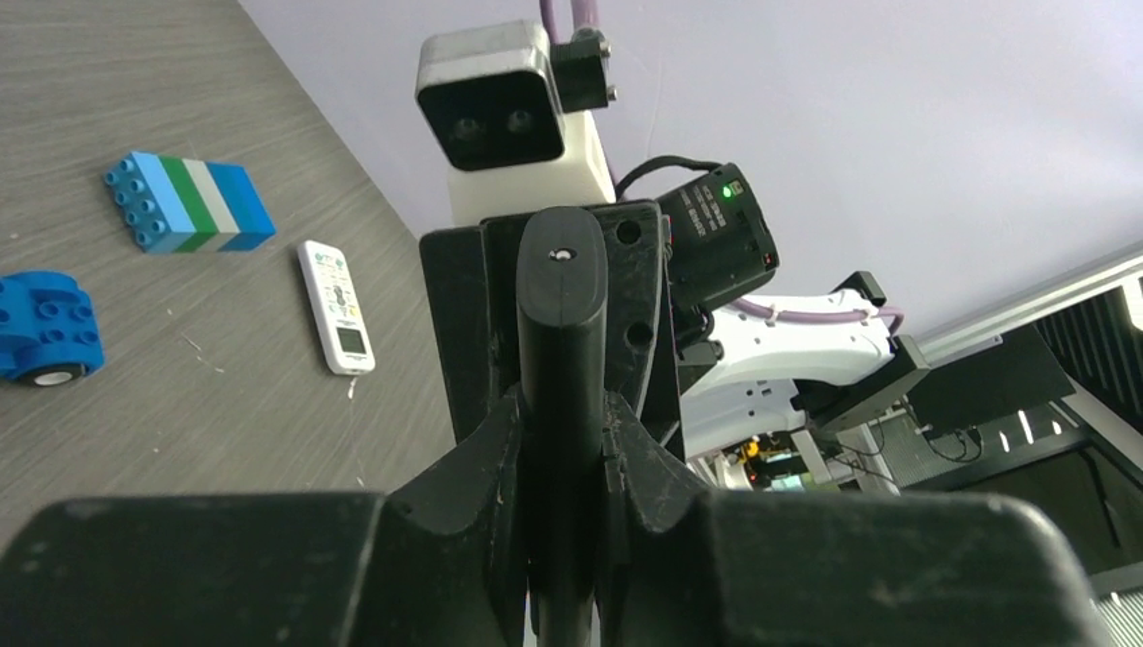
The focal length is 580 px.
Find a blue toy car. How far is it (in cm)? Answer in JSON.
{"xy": [49, 333], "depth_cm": 31.3}
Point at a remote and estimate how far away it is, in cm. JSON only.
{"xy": [334, 306], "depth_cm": 53.0}
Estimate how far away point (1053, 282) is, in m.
0.765
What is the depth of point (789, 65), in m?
0.672
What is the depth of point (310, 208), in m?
0.600
